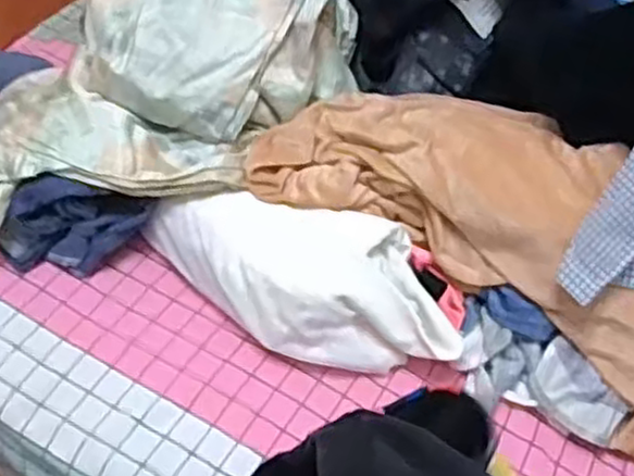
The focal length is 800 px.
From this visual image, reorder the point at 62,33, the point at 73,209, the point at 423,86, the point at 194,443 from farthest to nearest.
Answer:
the point at 62,33, the point at 423,86, the point at 73,209, the point at 194,443

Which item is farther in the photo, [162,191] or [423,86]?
[423,86]

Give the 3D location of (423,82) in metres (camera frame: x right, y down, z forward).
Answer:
(0.123, -0.180, 0.923)

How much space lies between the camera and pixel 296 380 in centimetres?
79.7

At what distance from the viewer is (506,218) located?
29.45 inches

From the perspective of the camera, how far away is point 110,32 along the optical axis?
0.863 metres

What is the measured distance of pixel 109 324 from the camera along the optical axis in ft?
2.692

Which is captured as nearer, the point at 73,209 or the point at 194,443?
the point at 194,443

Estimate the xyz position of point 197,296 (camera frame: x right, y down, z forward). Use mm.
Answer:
(-125, 61, 846)

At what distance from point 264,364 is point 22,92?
0.393 metres

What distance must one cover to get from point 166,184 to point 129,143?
0.057 metres

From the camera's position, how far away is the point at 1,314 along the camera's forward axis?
2.680 feet

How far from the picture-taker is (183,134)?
2.914ft

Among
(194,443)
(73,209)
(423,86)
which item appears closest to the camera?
(194,443)

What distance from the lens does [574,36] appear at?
2.483 ft

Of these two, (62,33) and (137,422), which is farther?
(62,33)

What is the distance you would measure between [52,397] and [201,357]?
144mm

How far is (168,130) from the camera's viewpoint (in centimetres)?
89.1

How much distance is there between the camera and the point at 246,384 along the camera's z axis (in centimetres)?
78.7

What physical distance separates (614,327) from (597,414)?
0.085 meters

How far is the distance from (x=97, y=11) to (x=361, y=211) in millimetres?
366

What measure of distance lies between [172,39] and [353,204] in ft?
0.846

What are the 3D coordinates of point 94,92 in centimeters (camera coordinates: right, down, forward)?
(-24.0, -15.6, 86.8)
